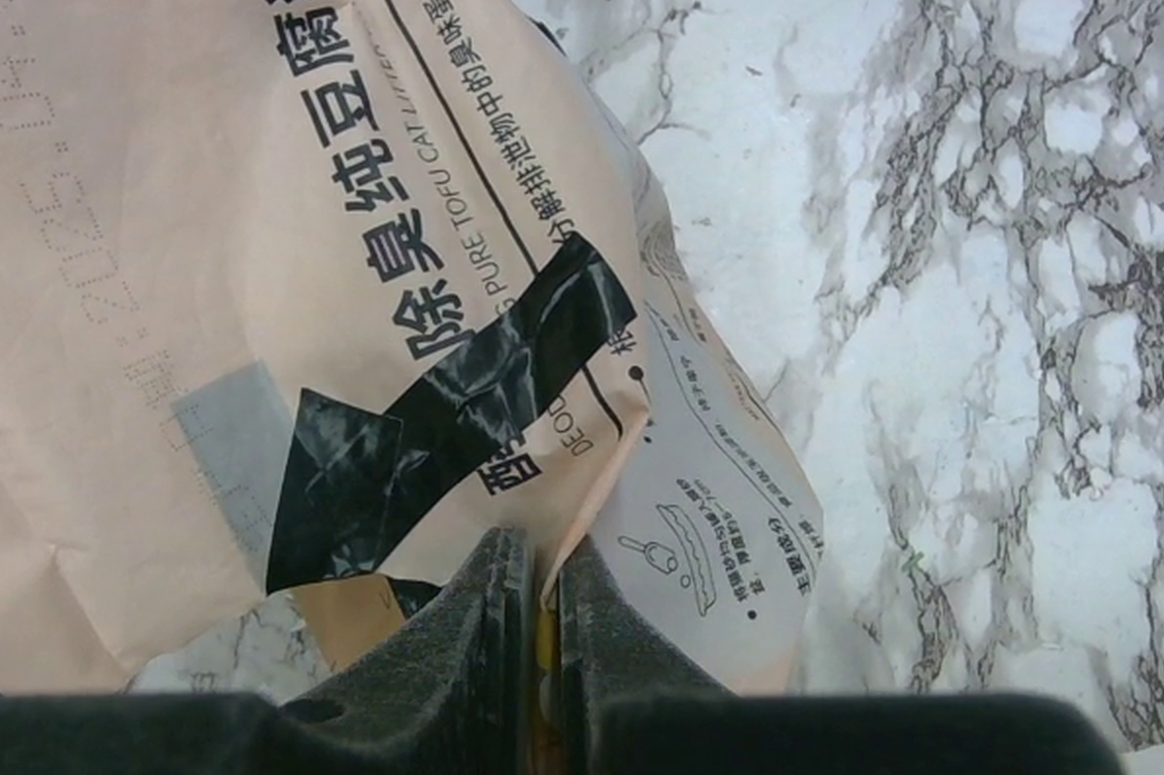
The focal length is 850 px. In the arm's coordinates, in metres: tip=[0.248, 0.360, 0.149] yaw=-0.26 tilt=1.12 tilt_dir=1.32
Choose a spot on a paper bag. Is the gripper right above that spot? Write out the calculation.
Paper bag: pixel (245, 323)
Where the gripper would land: (572, 598)
Error right in the picture ≈ -0.046 m
Error up in the picture ≈ 0.034 m
Picture right, in the arm's axes = (cos(yaw), sin(yaw)) = (cos(-0.26), sin(-0.26)) = (0.966, -0.257)
Picture up, in the arm's axes = (-sin(yaw), cos(yaw)) = (0.257, 0.966)
Move = error right × picture right + error up × picture up = -0.046 × (0.966, -0.257) + 0.034 × (0.257, 0.966) = (-0.036, 0.045) m
Goal = tip + move = (0.248, 0.360) + (-0.036, 0.045) = (0.212, 0.405) m
Distance to move = √((-0.036)² + 0.045²) = 0.058 m
Lined up (within 0.02 m)? 0.058 ≥ 0.02, so no
